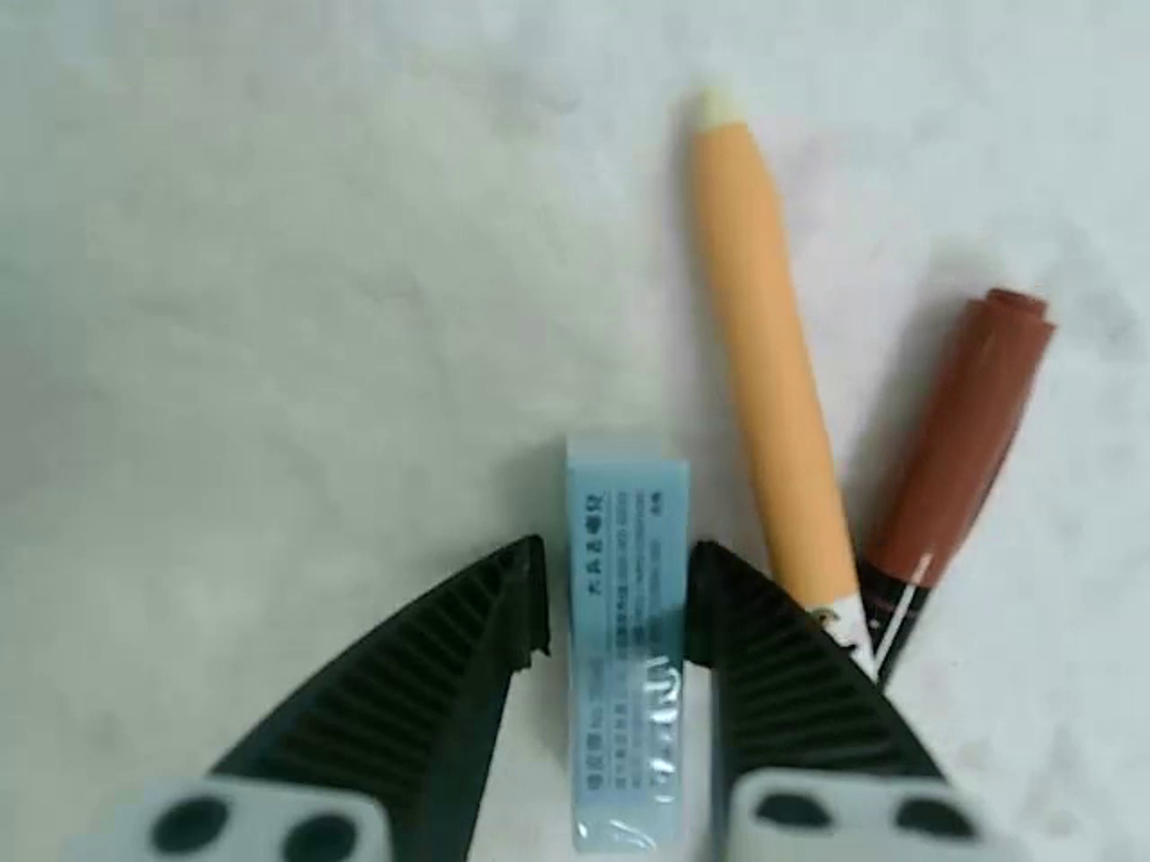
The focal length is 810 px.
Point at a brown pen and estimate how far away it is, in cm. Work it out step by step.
Location: (953, 449)
Opposite edges: (875, 649), (1021, 294)
Apparent size = √((1021 − 875)² + (649 − 294)²) = 384 px
Actual size ≈ 6.3 cm
Distance = focal length × actual size / apparent size = 810 × 6.3 / 384 = 13.3 cm
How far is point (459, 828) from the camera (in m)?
0.095
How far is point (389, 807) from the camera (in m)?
0.078
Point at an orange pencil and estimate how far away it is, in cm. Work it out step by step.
Location: (768, 358)
Opposite edges: (732, 395), (815, 378)
Apparent size = √((815 − 732)² + (395 − 378)²) = 85 px
Actual size ≈ 1.3 cm
Distance = focal length × actual size / apparent size = 810 × 1.3 / 85 = 12.4 cm
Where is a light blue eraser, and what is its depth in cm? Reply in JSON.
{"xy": [629, 683], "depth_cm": 12.2}
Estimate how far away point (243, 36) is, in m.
0.116
